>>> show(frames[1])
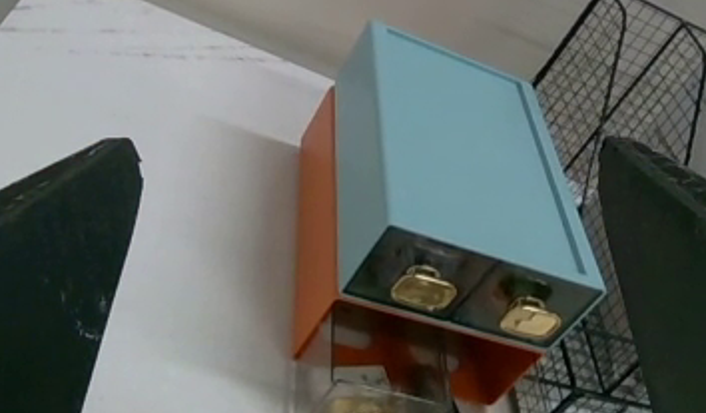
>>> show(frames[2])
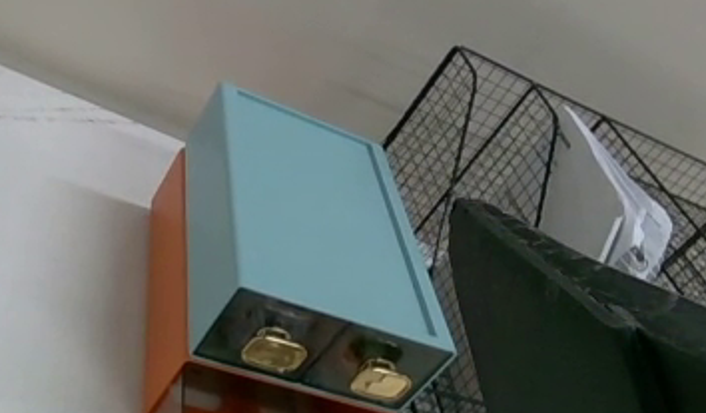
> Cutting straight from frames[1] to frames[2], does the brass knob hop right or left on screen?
Left.
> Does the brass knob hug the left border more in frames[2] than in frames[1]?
Yes.
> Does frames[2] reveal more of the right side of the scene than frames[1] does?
Yes.
